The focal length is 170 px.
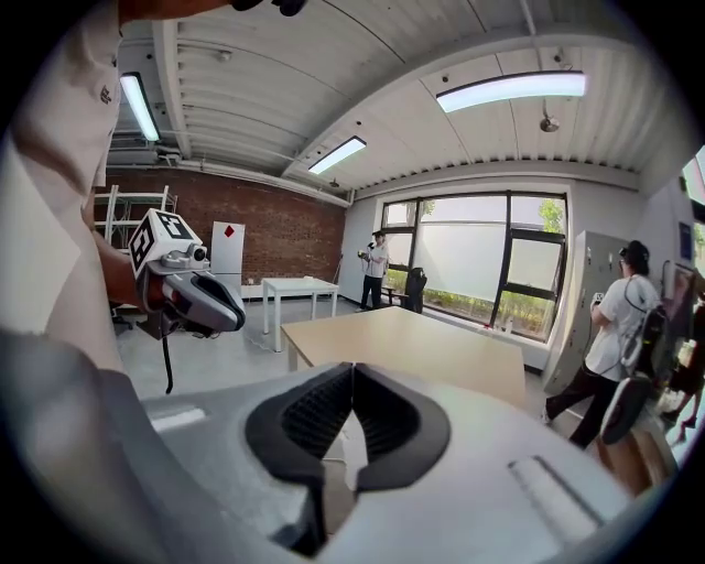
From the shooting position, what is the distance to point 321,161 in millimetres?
2308

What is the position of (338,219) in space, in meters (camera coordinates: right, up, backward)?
(-0.444, 1.771, -4.684)

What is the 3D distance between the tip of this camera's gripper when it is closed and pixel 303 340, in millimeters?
711

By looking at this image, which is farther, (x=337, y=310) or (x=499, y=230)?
(x=337, y=310)

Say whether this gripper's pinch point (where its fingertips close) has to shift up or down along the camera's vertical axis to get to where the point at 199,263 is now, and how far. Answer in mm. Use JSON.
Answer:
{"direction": "up", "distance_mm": 78}

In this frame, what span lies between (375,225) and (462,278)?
237.1 centimetres

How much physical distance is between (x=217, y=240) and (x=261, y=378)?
7.969 ft

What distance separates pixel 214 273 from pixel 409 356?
10.743 ft

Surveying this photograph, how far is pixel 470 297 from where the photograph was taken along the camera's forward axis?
8.978ft

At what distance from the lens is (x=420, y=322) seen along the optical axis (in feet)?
3.818

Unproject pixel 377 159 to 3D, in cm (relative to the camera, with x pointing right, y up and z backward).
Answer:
(43.4, 226.1, -269.2)

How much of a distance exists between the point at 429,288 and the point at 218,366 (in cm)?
371.9

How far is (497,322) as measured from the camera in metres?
2.284

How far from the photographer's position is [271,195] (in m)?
3.384

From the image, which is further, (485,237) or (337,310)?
(337,310)

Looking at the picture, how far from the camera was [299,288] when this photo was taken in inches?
74.91

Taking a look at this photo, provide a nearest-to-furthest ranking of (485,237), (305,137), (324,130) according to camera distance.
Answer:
(324,130)
(305,137)
(485,237)

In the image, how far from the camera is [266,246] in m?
3.569

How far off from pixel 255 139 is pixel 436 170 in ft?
10.970

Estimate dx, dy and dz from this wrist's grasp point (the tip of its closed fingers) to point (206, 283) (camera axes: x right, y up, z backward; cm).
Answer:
(-19.9, 4.9, -8.2)

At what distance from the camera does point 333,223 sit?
15.064ft

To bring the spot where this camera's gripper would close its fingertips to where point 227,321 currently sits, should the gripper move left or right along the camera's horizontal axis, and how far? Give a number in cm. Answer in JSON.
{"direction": "left", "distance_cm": 13.7}

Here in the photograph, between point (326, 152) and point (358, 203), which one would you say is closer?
point (326, 152)

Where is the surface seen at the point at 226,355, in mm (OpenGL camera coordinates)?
(-1483, -871, -1566)

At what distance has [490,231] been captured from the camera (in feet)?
7.968

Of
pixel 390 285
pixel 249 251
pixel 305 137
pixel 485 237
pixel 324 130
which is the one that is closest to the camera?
pixel 324 130

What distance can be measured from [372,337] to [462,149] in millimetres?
2972
